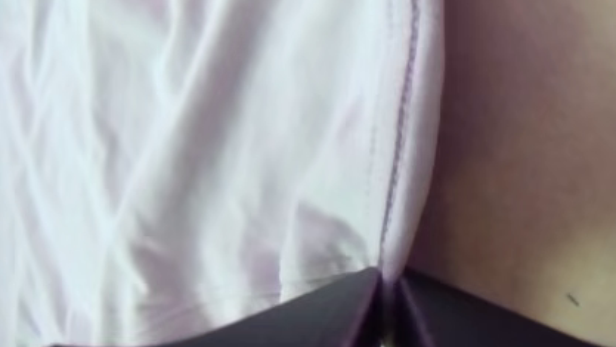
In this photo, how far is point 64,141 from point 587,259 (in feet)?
0.801

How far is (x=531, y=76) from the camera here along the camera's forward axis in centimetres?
10.9

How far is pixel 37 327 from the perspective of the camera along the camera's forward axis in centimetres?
29.9

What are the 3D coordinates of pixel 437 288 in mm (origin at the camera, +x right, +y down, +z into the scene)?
(22, 20, 85)

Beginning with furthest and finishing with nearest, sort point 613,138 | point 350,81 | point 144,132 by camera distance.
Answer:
point 144,132 → point 350,81 → point 613,138

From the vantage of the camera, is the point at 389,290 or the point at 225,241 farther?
the point at 225,241

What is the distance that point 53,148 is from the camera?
25.8 cm

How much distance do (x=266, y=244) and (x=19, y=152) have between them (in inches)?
8.67

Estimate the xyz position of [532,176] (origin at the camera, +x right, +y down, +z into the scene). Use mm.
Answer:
(52, 1, 111)

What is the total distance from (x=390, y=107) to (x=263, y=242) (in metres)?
0.062

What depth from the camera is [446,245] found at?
125 millimetres

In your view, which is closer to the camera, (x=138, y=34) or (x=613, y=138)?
(x=613, y=138)

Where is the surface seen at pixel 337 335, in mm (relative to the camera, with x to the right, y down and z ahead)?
(3, 21, 64)

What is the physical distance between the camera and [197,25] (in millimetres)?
168

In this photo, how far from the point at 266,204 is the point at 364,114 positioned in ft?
0.145

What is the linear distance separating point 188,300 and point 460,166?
11.0cm

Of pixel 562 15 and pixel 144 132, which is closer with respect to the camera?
pixel 562 15

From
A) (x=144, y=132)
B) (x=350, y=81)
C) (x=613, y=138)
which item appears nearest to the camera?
(x=613, y=138)

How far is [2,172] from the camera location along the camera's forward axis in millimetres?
316

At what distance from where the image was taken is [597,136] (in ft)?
0.328

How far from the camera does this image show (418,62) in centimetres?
11.3

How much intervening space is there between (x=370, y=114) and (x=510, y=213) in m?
0.042

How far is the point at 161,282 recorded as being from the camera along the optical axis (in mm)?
181
